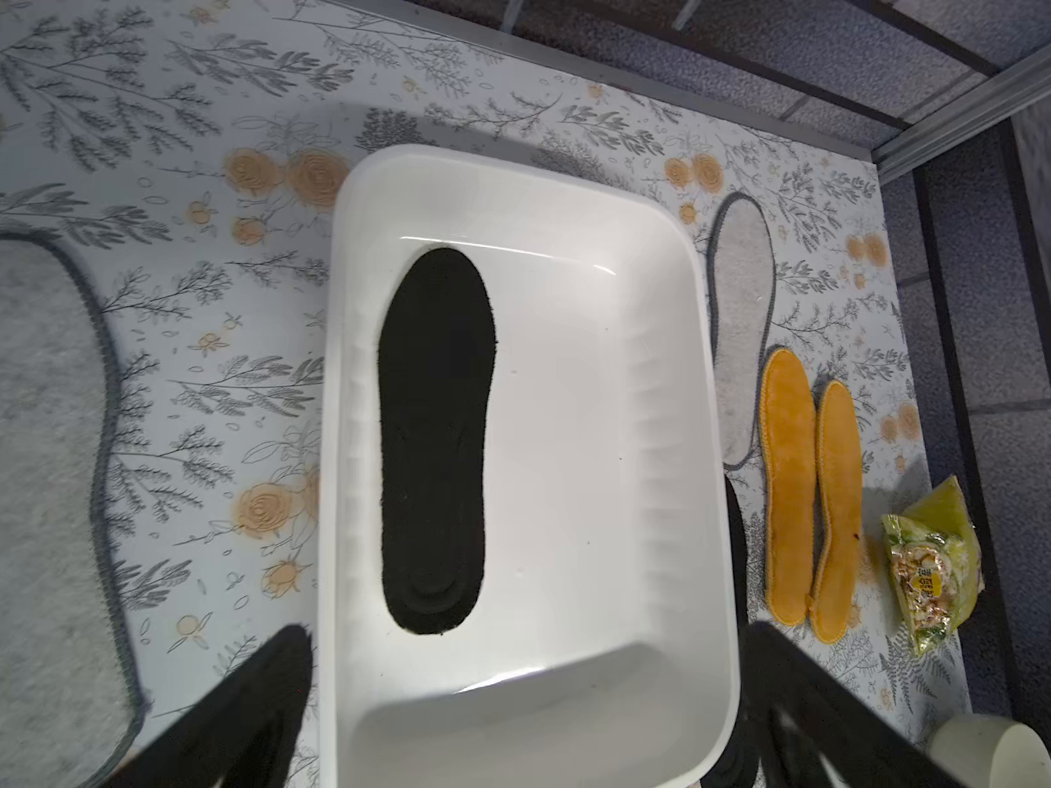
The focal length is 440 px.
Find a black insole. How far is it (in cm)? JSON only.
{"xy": [437, 343], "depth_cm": 29.3}
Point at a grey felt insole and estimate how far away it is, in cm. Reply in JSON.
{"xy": [739, 255], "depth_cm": 43.2}
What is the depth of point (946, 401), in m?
0.545
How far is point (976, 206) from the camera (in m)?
0.530
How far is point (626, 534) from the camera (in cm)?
34.4
